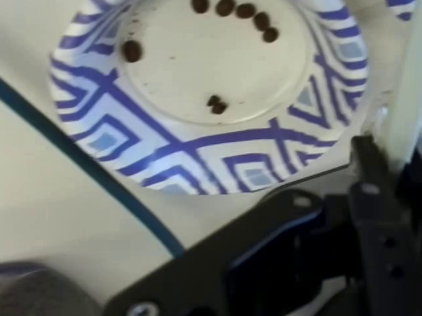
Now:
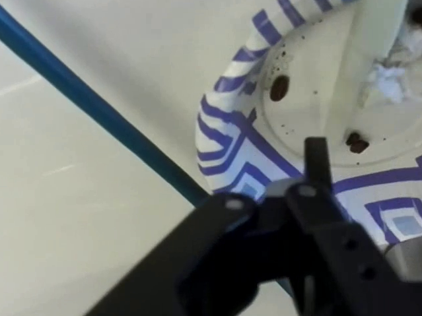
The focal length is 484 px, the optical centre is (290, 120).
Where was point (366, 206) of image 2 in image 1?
[223, 159]
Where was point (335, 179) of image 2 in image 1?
[197, 136]
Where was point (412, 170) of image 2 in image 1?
[264, 130]
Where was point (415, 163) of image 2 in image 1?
[267, 125]
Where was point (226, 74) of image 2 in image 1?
[67, 33]
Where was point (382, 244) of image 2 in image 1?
[235, 192]
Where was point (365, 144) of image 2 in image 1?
[224, 106]
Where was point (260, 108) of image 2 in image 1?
[122, 68]
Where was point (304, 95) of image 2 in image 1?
[161, 59]
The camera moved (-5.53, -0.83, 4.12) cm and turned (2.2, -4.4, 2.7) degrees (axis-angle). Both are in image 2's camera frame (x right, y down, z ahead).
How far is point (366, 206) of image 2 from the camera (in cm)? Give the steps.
Same point in image 1: (223, 159)
Lens distortion: small
With the camera's turn undone = (223, 159) rotated by (-2.2, 4.4, -2.7) degrees = (263, 180)
Shift in x = 263 - 366 = -103 px
Pixels from centre = 263 - 290 = -27 px
Depth = (focal length * move right - pixels from centre * move ahead) / shift = (484 * (-5.53) - (-27) * 4.12) / (-103) = (-2676.52 - (-111.24)) / (-103) = -2565.28 / (-103) = 24.9 cm
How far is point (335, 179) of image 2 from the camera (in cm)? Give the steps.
Same point in image 1: (197, 136)
Lens distortion: small
With the camera's turn undone = (197, 136) rotated by (-2.2, 4.4, -2.7) degrees = (236, 158)
Shift in x = 236 - 335 = -99 px
Pixels from centre = 236 - 290 = -54 px
Depth = (focal length * move right - pixels from centre * move ahead) / shift = (484 * (-5.53) - (-54) * 4.12) / (-99) = (-2676.52 - (-222.48)) / (-99) = -2454.04 / (-99) = 24.8 cm
